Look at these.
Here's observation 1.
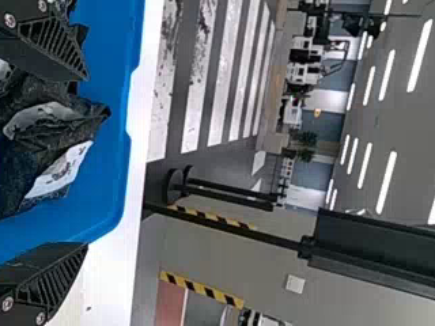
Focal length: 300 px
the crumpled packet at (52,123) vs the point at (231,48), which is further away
the point at (231,48)
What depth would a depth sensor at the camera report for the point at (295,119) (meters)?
9.26 meters
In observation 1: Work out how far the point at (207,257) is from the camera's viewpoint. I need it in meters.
2.54 meters
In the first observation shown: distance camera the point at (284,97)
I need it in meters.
9.05 meters
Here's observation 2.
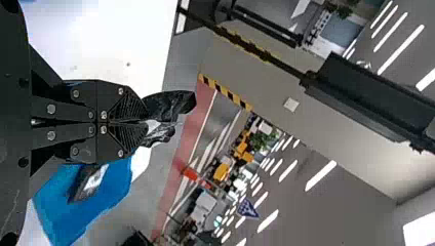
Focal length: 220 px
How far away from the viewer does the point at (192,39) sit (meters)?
2.20 meters
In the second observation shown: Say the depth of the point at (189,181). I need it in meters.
6.18 meters
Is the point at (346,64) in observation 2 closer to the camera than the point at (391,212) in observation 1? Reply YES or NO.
YES
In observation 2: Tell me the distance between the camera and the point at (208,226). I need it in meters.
8.38 meters
